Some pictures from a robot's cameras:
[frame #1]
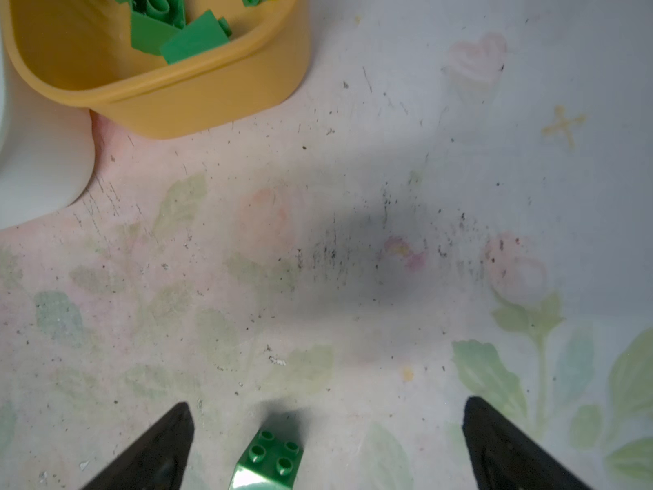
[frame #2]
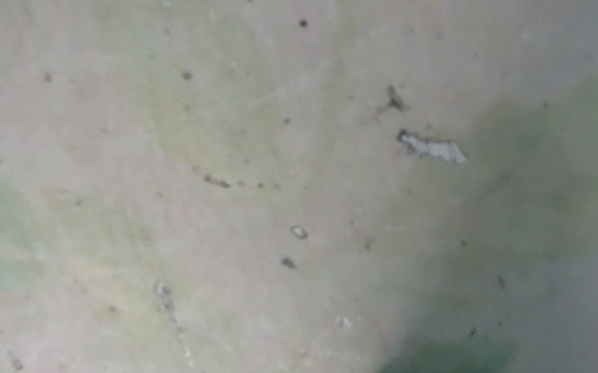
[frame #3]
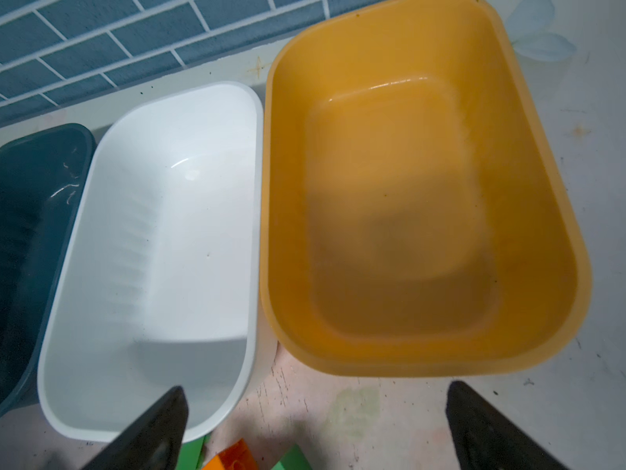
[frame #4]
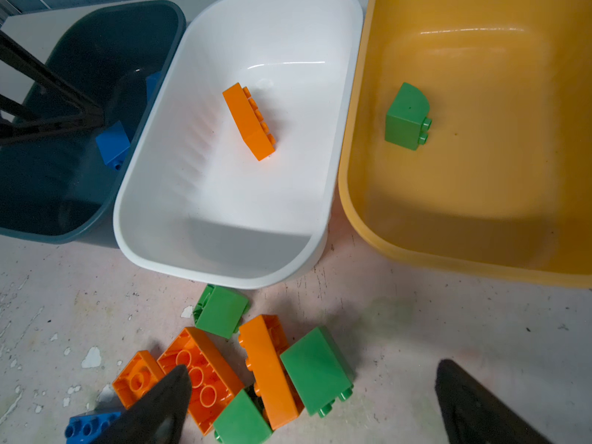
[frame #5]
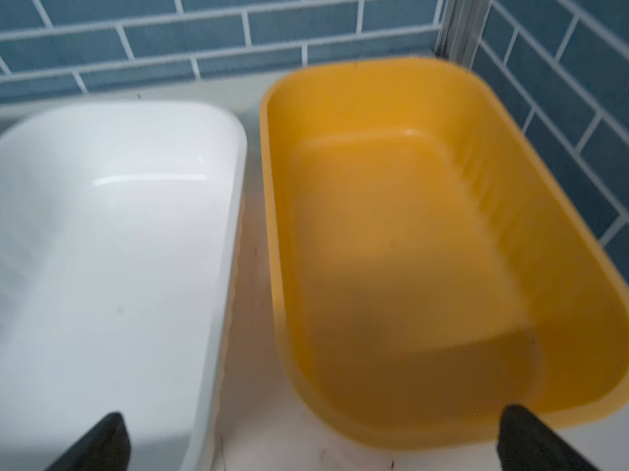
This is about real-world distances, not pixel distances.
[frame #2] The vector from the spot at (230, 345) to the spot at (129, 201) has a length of 31 mm.
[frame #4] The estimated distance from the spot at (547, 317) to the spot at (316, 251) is 162 mm.
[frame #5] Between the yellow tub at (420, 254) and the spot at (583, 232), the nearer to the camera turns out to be the spot at (583, 232).
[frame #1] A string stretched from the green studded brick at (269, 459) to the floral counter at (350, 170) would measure 170 mm.
